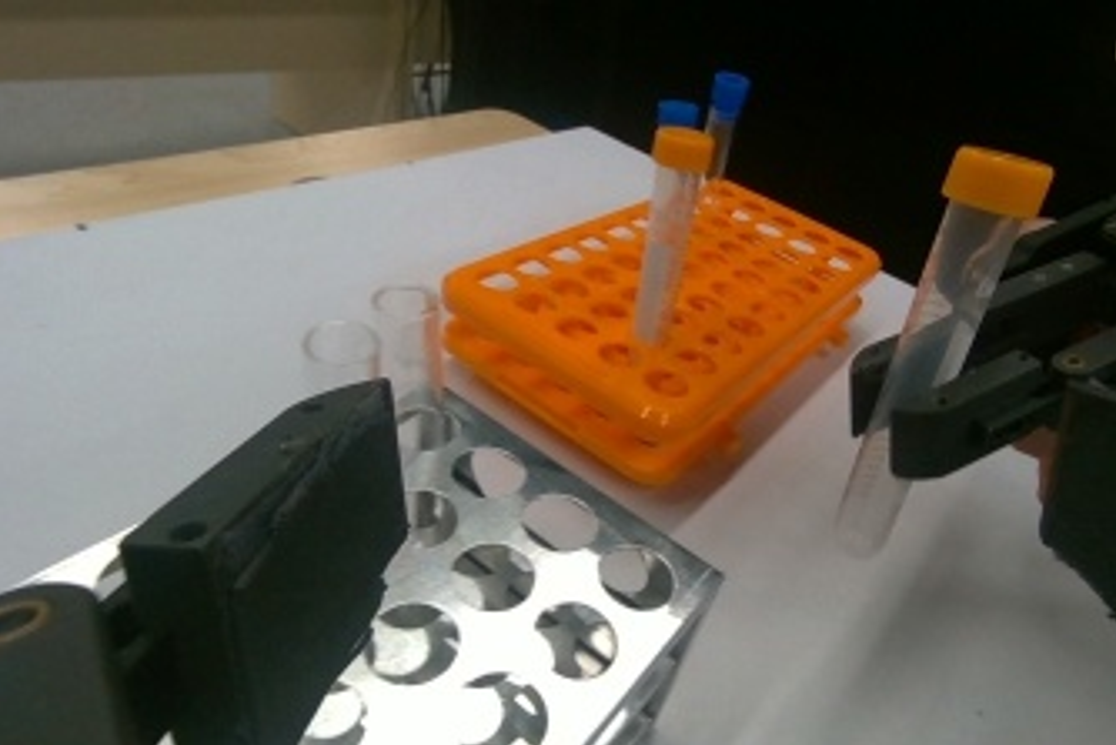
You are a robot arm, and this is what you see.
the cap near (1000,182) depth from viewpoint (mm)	150
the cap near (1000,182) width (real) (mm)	12
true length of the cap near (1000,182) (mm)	19
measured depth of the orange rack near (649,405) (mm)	265
